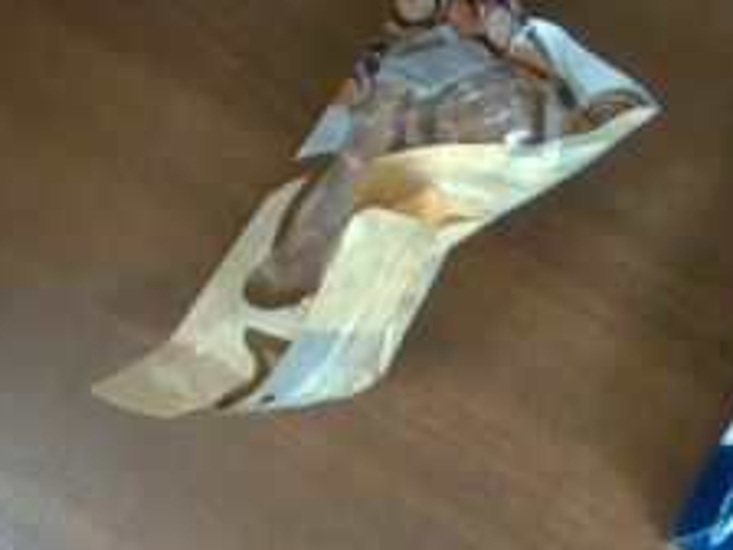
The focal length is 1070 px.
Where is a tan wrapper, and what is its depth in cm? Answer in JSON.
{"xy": [400, 234], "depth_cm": 33.7}
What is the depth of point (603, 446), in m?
0.41
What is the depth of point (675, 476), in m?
0.40
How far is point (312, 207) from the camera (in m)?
0.41
